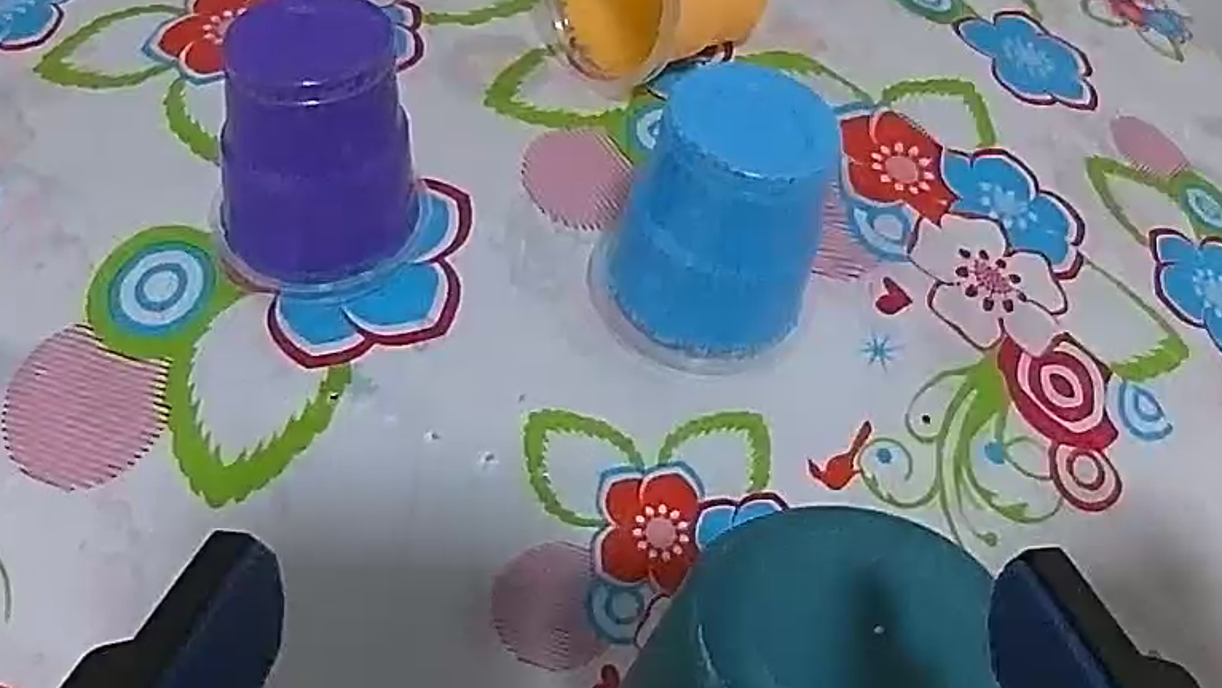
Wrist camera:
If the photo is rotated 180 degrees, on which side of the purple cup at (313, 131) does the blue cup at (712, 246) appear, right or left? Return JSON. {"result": "left"}
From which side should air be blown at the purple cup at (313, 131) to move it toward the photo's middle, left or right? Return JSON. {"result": "left"}
